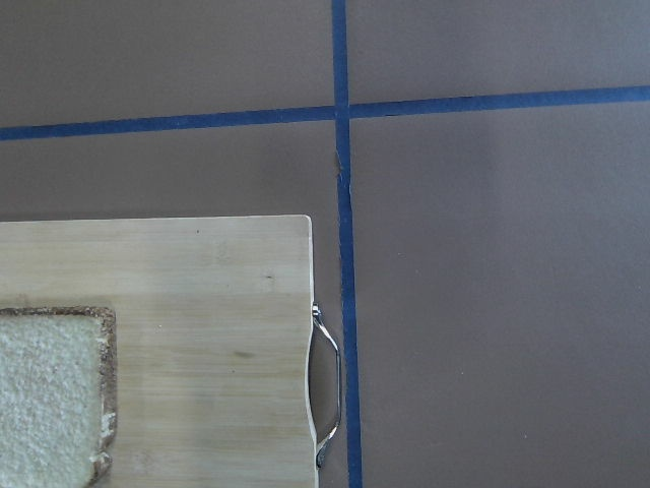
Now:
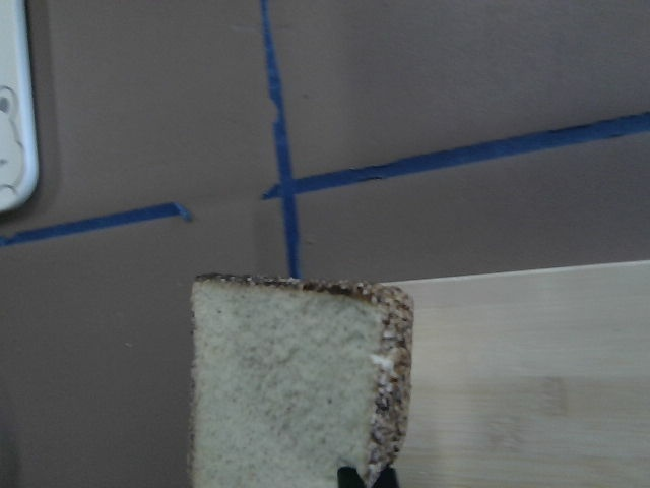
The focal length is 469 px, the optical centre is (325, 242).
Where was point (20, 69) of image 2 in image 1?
out of view
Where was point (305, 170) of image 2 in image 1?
out of view
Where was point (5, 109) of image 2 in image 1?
out of view
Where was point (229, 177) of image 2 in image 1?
out of view
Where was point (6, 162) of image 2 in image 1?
out of view
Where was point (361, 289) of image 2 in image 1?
moved
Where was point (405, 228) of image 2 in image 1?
out of view
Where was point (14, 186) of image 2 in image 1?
out of view
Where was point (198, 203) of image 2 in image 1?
out of view
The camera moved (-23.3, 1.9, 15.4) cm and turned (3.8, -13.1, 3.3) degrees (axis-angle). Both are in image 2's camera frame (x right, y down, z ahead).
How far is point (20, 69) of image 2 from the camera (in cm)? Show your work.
Match in image 1: out of view, so can't triangulate
Depth ≈ 37.4 cm
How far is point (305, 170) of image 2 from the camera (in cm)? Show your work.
Match in image 1: out of view, so can't triangulate
Depth ≈ 29.3 cm
